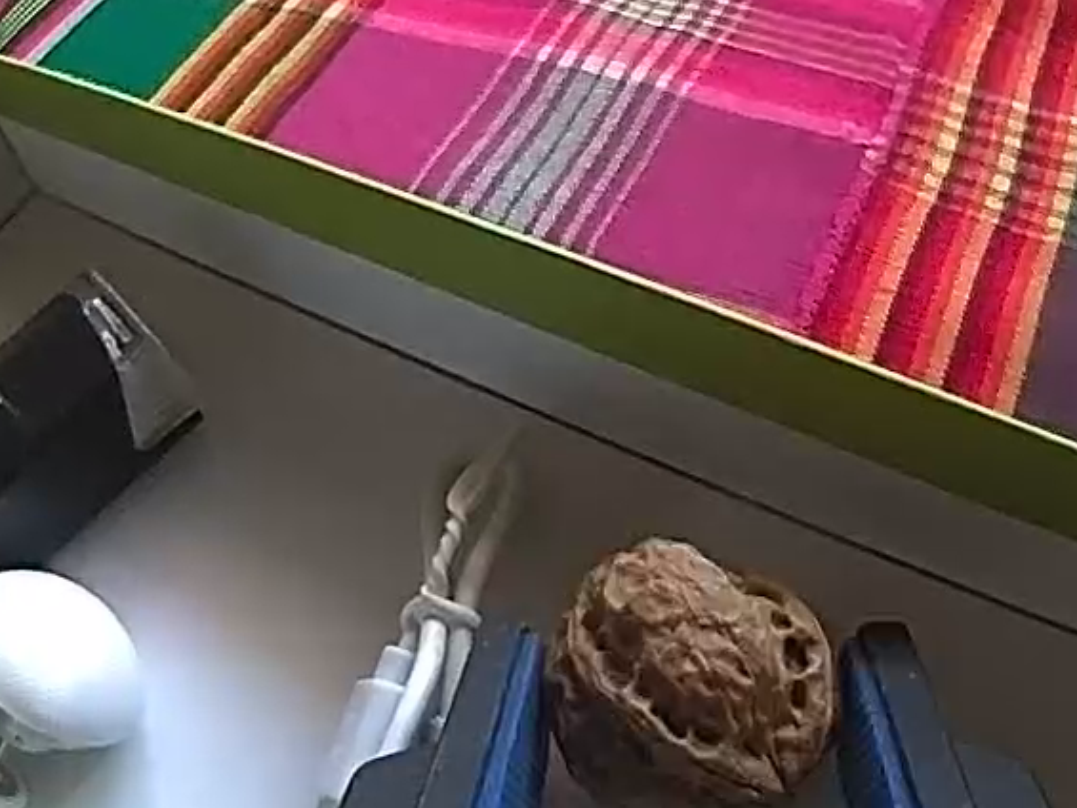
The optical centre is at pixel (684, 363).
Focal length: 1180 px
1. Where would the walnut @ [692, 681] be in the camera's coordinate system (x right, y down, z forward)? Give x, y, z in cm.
(0.1, 2.9, 10.4)
